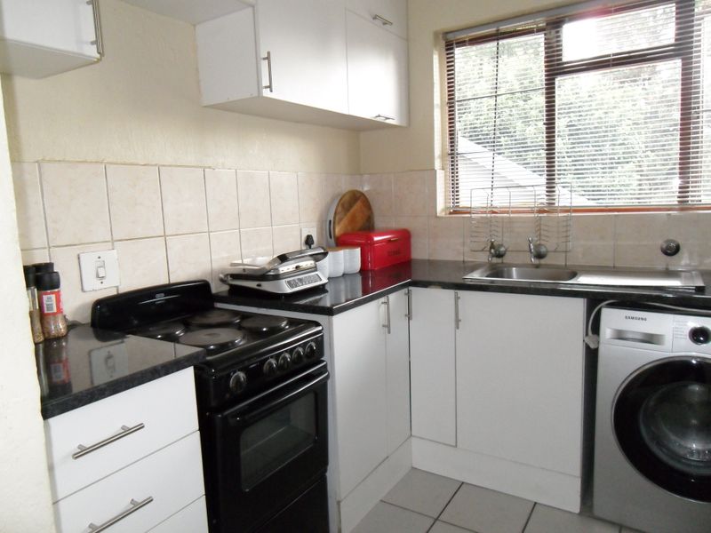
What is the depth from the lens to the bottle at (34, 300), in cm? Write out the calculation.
Opposite edges: (28, 265), (38, 343)
True span across the line of sight ~ 21.6 cm
Span in the image = sqrt((38 - 28)**2 + (343 - 265)**2) = 79 px
Focal length ~ 490 px
Depth = focal length * true span / span in the image = 490 * 21.6 / 79 = 134.0 cm
